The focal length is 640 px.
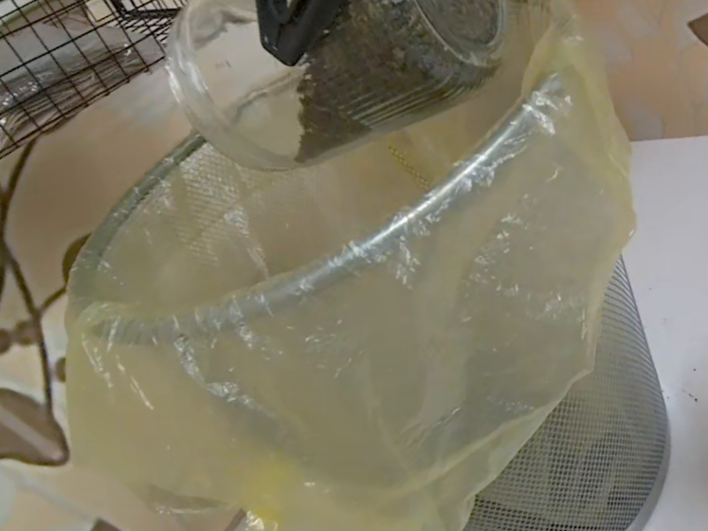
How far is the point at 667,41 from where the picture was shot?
0.661 metres

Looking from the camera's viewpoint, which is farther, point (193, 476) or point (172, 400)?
point (193, 476)

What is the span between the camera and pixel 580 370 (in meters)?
0.249

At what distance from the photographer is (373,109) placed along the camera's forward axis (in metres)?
0.251

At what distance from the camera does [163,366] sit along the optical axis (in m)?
0.258

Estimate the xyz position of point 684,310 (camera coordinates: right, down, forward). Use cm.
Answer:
(26.8, 3.5, 47.3)

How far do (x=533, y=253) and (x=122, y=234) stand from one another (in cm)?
23.4

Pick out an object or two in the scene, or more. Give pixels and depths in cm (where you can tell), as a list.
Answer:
- uncapped glass jar (251,105)
- yellowish liner (350,401): 23.9 cm

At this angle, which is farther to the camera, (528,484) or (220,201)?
(220,201)

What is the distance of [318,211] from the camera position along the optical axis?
1.481ft

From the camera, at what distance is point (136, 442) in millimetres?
284

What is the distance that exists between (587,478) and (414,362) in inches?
6.34

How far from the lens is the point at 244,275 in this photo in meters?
0.422

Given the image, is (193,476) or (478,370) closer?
(478,370)

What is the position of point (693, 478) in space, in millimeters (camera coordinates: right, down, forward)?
(217, 133, 371)

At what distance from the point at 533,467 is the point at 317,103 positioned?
0.197 meters

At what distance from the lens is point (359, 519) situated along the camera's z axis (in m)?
0.261

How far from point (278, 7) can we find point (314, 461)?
15.2 cm
